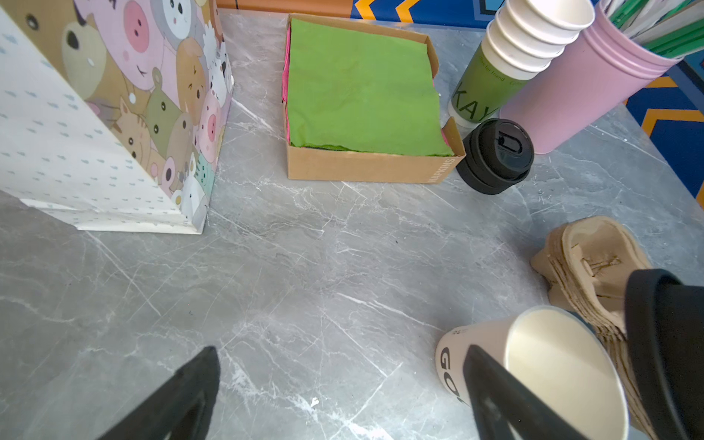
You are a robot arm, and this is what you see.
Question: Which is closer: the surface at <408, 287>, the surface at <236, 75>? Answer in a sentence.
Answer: In the comparison between the surface at <408, 287> and the surface at <236, 75>, the closer to the camera is the surface at <408, 287>.

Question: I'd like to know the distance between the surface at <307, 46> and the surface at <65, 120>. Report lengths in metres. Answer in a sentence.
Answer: A straight line from the surface at <307, 46> to the surface at <65, 120> would be 0.277 metres long.

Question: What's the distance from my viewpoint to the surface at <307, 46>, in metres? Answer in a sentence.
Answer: The surface at <307, 46> has a depth from the camera of 0.323 metres.

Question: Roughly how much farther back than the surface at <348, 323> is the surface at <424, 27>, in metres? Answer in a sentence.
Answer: The extra depth of the surface at <424, 27> over the surface at <348, 323> is 0.248 metres.

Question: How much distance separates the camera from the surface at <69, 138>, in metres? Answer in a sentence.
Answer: Judging by eye, the surface at <69, 138> is 0.126 metres from the camera.

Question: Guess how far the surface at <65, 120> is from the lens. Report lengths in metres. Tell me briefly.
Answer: The surface at <65, 120> is at a depth of 0.116 metres.

